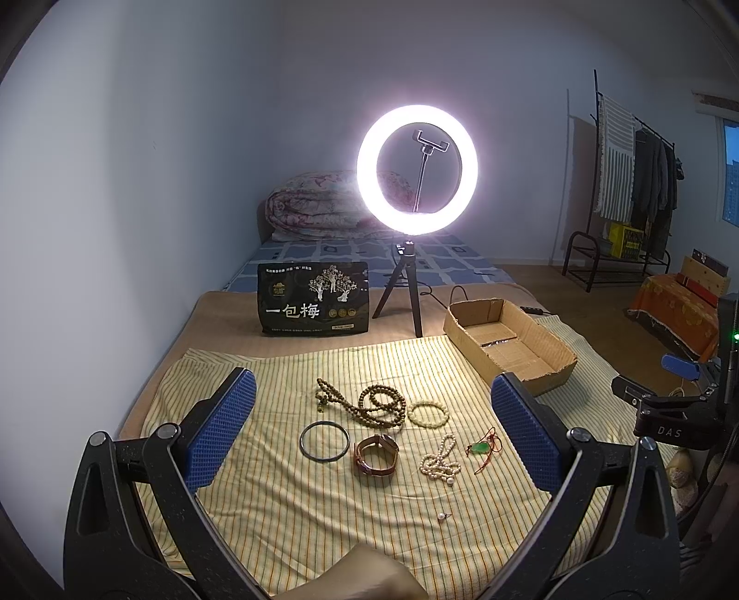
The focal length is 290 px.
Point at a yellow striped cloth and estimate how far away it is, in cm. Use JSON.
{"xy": [277, 508], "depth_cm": 25.1}
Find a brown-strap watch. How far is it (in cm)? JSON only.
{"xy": [377, 455], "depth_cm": 33.6}
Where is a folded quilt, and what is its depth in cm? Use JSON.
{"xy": [319, 203], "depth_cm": 126.4}
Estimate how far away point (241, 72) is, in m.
0.78
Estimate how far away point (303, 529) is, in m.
0.23
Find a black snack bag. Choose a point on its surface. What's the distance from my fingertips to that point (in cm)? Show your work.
Where the fingertips would meet: at (369, 365), depth ~ 13.1 cm
Black snack bag: at (314, 300), depth ~ 57.9 cm
Ahead = object depth - fingertip depth = 57.9 - 13.1 = 44.8 cm
Right of the fingertips ~ -11.4 cm
Down from the fingertips ~ -1.6 cm
Distance = sqrt(ahead**2 + right**2 + down**2) = sqrt(44.8**2 + (-11.4)**2 + (-1.6)**2) = 46.3 cm
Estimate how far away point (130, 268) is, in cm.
38.2
